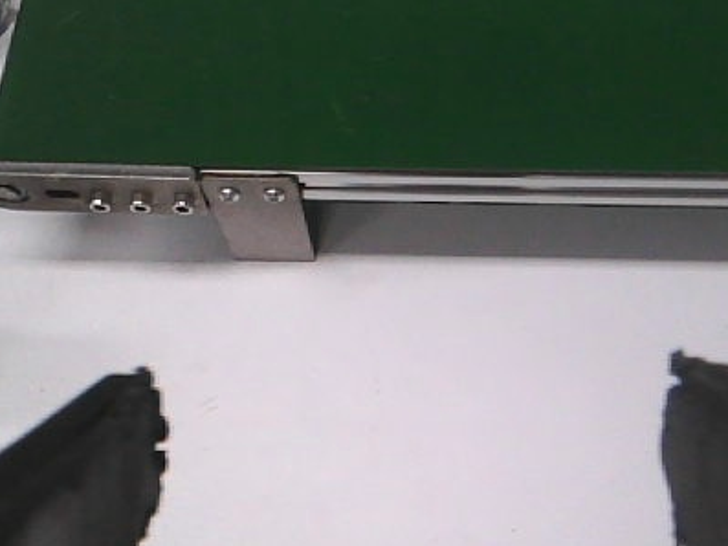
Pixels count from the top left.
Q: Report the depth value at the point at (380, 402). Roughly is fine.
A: 35 cm.
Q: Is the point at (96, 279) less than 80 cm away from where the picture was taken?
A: Yep.
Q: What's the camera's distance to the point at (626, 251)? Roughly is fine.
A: 36 cm.
